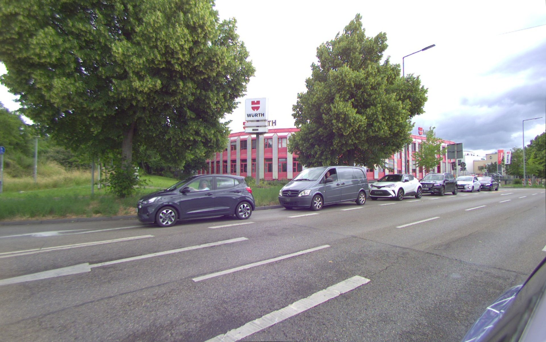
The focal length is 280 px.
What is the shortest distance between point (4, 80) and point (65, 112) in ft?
10.5

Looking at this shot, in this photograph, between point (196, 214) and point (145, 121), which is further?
point (145, 121)

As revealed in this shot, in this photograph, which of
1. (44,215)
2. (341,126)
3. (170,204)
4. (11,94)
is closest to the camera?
(170,204)

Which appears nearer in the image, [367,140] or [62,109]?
[62,109]

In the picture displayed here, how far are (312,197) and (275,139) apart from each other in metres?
29.7

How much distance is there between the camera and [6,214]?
923 centimetres

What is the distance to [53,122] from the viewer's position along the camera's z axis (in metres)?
10.8

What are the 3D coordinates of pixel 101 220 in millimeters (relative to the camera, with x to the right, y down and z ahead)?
(-5619, 1709, 9471)

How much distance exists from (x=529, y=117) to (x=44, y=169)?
68.6m

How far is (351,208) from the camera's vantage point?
11.3 metres

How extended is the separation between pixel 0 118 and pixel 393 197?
115 feet

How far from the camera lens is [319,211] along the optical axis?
1049 centimetres

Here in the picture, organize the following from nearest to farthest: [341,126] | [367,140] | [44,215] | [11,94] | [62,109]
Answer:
[44,215] → [62,109] → [11,94] → [341,126] → [367,140]

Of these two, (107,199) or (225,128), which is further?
(225,128)

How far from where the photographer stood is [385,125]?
1673 centimetres

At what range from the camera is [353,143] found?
58.5ft

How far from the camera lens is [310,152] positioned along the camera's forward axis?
19.1 m

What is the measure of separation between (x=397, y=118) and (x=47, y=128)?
56.9ft

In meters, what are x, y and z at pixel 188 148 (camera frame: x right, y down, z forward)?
(-3.81, -0.87, 13.25)

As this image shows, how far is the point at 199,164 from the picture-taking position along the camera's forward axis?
44547 mm

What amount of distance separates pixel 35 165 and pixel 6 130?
34.0ft

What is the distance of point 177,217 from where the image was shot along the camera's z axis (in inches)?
330

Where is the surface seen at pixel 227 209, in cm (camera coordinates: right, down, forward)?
(-133, 126, 894)
